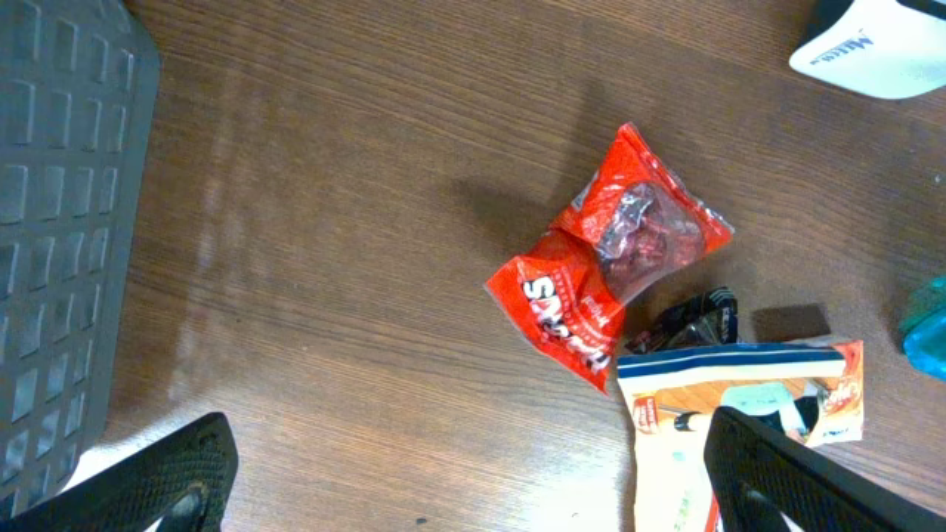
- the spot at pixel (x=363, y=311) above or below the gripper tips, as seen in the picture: Above.
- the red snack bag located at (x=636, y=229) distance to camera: 30.8 cm.
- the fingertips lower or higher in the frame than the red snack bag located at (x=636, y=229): Lower.
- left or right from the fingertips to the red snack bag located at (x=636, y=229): Right.
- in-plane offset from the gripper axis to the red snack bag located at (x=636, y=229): Right: 10.4 cm and down: 4.2 cm.
